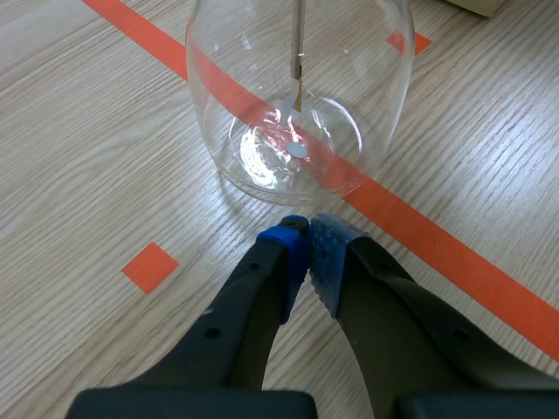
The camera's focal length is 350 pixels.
**Given 60 millimeters, is the surface at (484, 271) nearer the camera than that?**
No.

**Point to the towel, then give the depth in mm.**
I don't see the towel anywhere in the frame.

**Where in the image do you see the thin rod, and how far from the camera (in mm)?**
(298, 52), 139 millimeters

**Camera distance of the surface at (535, 64) in mm? Roughly is fine.**
209 millimeters.

